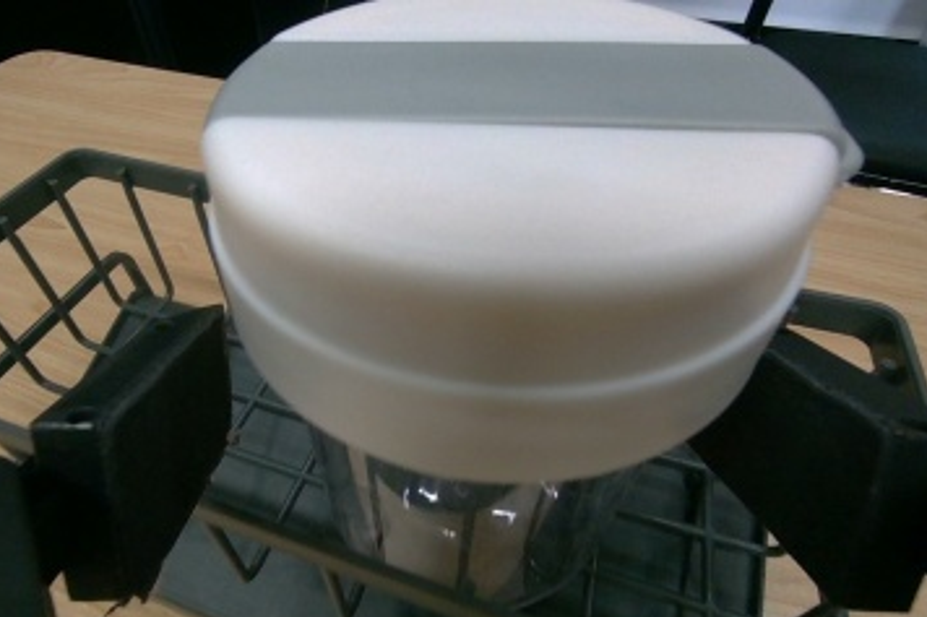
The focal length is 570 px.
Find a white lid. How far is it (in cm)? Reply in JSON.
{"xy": [514, 285], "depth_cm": 5.1}
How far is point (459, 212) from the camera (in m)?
0.06
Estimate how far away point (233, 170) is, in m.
0.06
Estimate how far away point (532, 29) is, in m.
0.08
